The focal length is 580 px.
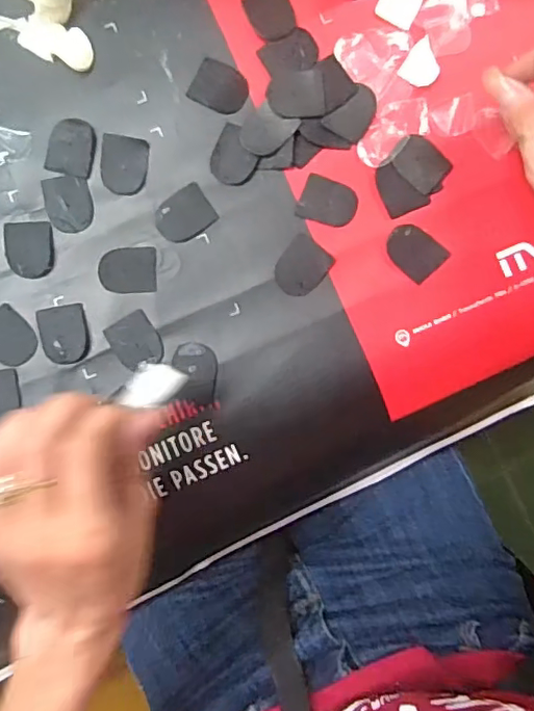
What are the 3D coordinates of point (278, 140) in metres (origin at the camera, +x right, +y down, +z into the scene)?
(0.007, -0.129, 0.341)

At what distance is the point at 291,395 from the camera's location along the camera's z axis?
0.35 metres

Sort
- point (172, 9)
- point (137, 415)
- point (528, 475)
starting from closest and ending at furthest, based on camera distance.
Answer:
point (137, 415) < point (172, 9) < point (528, 475)

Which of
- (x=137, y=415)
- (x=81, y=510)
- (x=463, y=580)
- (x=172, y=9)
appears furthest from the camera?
(x=463, y=580)

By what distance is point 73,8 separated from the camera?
1.092 feet

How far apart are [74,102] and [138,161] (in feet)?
0.17

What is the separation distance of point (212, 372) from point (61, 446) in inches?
4.76

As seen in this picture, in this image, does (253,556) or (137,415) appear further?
(253,556)

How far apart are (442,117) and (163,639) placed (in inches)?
17.31

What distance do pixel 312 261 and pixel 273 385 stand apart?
0.08 metres

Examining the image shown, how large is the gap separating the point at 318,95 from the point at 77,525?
26.7cm

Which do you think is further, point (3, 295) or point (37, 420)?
point (3, 295)

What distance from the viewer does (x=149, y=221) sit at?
34.8 cm

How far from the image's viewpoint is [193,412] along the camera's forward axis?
351 millimetres

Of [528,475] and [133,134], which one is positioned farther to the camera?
[528,475]

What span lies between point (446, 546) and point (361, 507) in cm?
7.2

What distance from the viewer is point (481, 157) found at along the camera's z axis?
34.7 centimetres

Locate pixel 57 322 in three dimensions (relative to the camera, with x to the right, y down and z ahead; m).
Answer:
(-0.126, -0.020, 0.348)

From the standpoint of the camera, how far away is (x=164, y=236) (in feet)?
1.14

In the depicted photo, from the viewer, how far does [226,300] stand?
0.35 m

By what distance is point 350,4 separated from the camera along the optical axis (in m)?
0.34

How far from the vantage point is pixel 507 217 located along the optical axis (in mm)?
351

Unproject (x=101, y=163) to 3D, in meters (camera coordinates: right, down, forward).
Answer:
(-0.100, -0.116, 0.343)
